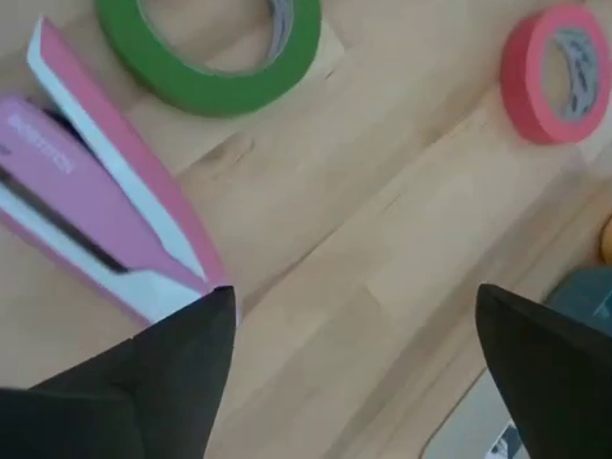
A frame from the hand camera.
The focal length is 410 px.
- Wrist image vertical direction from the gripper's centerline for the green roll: up
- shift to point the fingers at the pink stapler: 12.0 cm left and 0.3 cm up
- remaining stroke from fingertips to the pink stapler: 9.1 cm
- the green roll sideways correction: 6.9 cm left
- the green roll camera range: 22.4 cm
